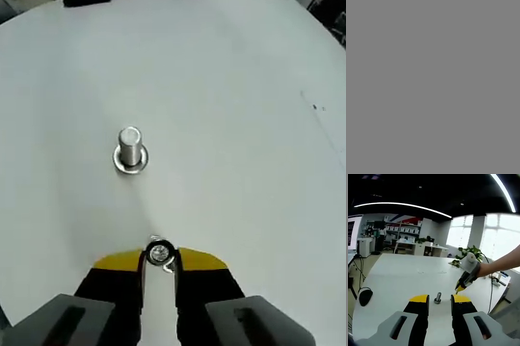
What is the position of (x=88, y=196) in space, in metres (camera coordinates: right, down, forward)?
(-0.089, 0.027, 0.202)

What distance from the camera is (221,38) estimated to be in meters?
0.315

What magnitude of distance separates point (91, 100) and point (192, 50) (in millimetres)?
184

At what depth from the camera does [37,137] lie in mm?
205

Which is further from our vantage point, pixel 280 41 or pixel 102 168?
pixel 280 41

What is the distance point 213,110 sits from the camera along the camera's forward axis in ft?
0.856

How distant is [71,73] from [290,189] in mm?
350

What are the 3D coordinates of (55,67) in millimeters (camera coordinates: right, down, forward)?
(-172, -155, 235)

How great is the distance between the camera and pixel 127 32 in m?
0.278

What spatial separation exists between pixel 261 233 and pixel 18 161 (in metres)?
0.311

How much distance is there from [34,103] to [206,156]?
0.781 feet

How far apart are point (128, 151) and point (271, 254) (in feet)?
0.698

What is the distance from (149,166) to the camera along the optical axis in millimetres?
224

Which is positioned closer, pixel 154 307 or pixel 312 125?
pixel 154 307

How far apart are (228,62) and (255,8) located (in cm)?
33.8

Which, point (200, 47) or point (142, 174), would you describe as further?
point (200, 47)

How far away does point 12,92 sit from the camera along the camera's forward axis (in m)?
0.212

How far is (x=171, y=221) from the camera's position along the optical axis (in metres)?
0.213

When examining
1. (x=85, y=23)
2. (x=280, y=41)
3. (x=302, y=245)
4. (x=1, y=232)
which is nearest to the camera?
(x=1, y=232)

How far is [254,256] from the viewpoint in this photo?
0.220 m

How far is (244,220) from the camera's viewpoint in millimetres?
229

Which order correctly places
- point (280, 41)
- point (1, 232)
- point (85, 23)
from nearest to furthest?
point (1, 232)
point (85, 23)
point (280, 41)

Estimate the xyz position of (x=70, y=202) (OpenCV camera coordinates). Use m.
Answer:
(-0.108, 0.034, 0.196)
